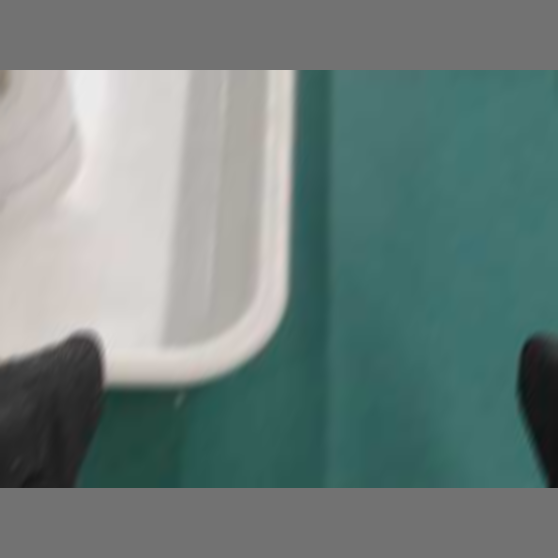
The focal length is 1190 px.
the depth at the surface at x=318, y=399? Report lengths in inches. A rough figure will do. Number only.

14

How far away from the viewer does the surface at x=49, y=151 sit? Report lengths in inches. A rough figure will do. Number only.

16

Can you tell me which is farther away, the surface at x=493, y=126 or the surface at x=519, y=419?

surface at x=493, y=126

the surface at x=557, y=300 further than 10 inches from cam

yes

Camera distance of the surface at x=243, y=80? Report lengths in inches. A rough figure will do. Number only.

17

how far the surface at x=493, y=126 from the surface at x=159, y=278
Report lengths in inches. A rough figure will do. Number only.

5

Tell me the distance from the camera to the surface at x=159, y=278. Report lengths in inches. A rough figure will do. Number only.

16

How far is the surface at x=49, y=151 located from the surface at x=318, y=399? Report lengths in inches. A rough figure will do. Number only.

5

